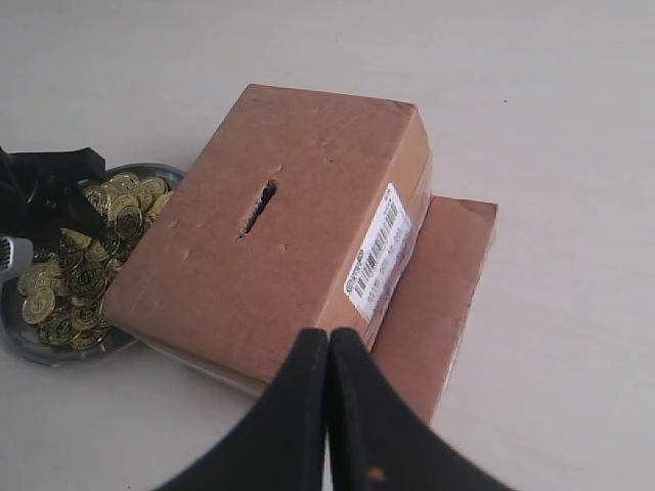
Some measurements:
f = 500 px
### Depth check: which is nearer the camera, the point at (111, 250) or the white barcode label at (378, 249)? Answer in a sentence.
Of the point at (111, 250) and the white barcode label at (378, 249), nearest the camera position is the white barcode label at (378, 249).

